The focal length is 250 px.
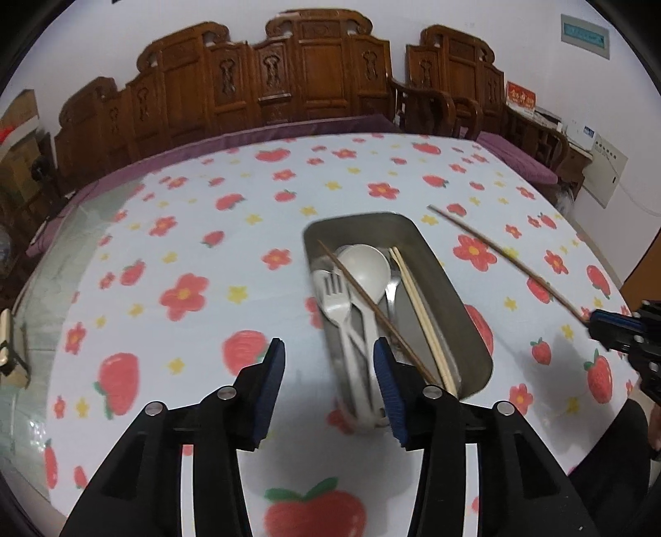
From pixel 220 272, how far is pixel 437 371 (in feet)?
0.870

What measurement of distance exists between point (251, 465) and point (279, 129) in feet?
3.823

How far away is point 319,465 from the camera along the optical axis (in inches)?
6.41

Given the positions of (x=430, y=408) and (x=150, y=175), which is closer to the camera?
(x=430, y=408)

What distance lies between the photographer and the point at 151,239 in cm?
34.2

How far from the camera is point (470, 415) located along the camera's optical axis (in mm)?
68

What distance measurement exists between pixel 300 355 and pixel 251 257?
0.144m

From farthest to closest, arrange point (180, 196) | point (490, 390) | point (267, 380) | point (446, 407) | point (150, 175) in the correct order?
point (150, 175) > point (180, 196) > point (490, 390) > point (267, 380) > point (446, 407)

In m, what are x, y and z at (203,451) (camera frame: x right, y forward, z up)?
(-0.034, 0.050, -0.045)

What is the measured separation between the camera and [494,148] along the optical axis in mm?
864

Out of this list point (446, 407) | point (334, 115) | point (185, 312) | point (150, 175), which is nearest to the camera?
point (446, 407)

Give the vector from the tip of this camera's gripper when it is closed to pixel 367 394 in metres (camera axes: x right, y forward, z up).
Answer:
(0.031, 0.062, -0.059)

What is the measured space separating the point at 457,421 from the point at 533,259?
1.247 feet

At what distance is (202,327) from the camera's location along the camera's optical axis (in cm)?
24.3

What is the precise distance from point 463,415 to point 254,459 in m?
0.178

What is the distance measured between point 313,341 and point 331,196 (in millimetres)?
247

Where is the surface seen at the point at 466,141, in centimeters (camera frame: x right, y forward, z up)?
(43.4, 63.6, 44.6)

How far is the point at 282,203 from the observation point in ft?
1.256

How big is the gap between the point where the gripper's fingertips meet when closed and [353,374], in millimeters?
86

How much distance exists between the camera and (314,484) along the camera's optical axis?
0.152 meters

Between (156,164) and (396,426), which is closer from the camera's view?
(396,426)

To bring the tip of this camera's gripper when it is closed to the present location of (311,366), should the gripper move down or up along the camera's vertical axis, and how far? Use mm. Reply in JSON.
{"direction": "down", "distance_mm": 42}

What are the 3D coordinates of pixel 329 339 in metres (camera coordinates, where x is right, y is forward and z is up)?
(-0.001, 0.234, -0.055)

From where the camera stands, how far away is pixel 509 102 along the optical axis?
39.99 inches

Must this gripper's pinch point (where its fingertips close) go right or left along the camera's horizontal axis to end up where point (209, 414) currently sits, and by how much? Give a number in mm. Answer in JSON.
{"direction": "left", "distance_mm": 37}

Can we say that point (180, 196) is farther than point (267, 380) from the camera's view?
Yes

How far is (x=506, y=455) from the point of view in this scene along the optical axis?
4.5 cm
